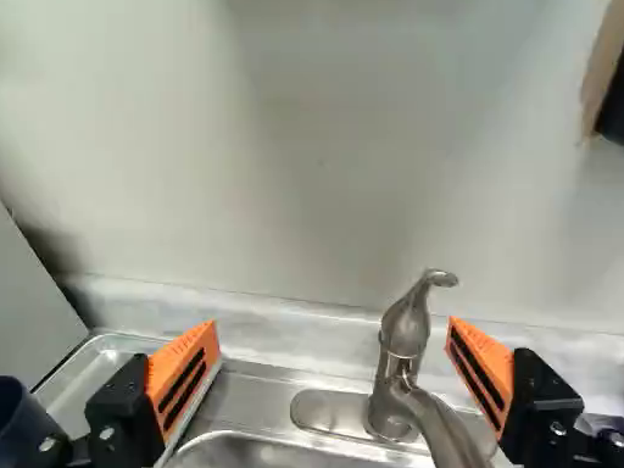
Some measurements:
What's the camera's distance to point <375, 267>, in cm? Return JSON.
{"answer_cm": 37.7}

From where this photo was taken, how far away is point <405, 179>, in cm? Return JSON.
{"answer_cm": 31.2}

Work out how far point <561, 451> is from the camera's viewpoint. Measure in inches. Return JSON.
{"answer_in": 3.3}

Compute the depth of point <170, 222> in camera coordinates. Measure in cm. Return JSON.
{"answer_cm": 41.9}

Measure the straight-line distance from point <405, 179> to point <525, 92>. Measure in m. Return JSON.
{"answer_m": 0.124}

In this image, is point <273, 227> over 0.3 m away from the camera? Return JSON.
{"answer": true}

